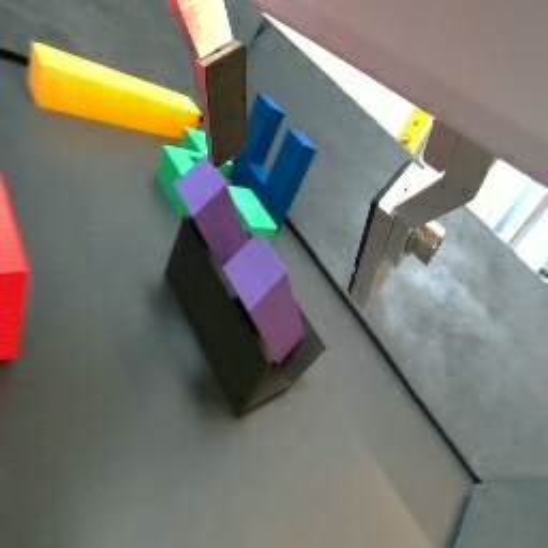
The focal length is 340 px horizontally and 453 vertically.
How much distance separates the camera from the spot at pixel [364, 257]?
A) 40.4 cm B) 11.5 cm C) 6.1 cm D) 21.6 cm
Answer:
B)
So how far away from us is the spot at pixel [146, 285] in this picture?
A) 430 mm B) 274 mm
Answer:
B)
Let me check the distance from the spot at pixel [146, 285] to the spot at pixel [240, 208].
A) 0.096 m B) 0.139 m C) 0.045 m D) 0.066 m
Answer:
B)
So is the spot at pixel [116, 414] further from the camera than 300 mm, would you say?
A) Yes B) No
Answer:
B)
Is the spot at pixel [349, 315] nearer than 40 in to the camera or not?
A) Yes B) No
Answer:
A)
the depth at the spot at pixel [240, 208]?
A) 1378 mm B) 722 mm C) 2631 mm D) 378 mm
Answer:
D)
